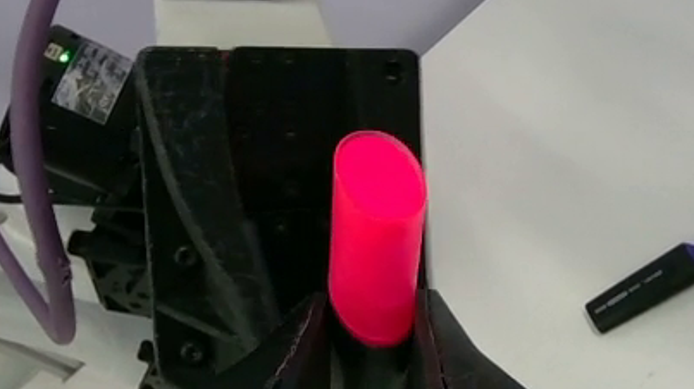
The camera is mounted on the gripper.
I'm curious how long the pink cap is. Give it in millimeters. 40 mm
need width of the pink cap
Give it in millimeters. 16 mm
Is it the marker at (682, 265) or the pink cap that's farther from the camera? The marker
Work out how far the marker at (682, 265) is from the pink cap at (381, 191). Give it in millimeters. 338 mm
